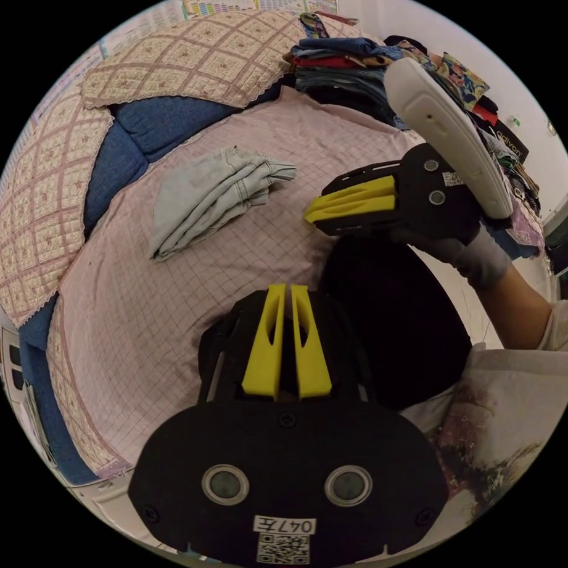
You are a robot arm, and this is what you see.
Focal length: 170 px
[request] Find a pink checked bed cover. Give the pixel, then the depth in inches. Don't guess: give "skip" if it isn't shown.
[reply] [177, 306], 12.2 inches
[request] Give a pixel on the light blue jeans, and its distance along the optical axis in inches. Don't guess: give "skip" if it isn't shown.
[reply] [208, 198], 12.1 inches
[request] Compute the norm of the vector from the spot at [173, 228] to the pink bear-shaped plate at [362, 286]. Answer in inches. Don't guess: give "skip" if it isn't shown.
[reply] skip
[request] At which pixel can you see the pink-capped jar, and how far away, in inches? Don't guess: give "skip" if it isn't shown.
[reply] skip
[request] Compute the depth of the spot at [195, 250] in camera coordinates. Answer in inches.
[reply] The spot at [195, 250] sits 13.7 inches from the camera.
